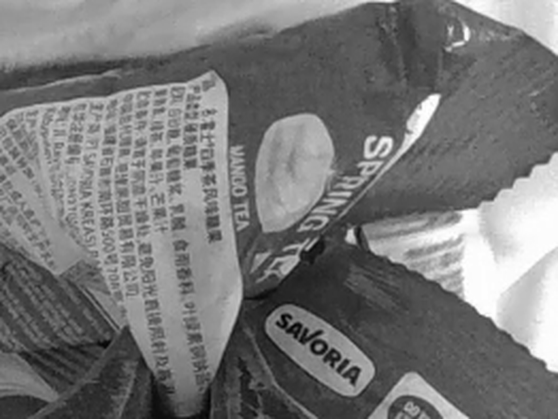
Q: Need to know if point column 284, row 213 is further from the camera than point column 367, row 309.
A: No.
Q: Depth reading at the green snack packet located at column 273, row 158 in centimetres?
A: 11.9
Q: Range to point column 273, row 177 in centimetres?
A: 11.8
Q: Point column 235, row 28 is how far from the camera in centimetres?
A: 26.7
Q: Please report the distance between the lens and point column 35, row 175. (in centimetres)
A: 12.3
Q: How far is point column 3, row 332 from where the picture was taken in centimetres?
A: 14.1
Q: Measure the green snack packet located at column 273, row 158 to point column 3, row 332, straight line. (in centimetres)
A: 5.9
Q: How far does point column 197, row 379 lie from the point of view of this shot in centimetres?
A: 11.3
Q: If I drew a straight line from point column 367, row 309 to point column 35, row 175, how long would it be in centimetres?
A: 6.1
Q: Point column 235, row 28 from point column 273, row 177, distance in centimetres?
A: 15.8
